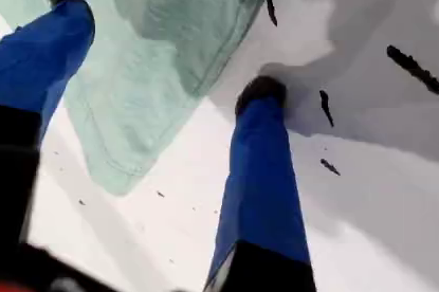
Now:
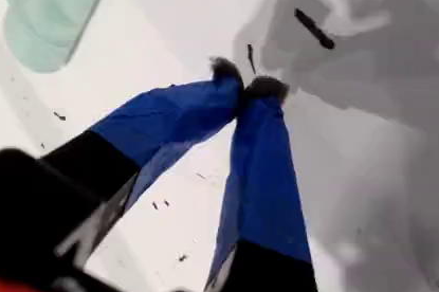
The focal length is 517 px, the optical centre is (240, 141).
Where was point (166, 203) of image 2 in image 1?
out of view
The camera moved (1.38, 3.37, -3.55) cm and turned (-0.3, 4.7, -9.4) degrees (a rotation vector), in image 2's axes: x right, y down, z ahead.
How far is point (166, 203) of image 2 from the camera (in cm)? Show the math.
In image 1: out of view, so can't triangulate
Depth by eye: about 22.7 cm
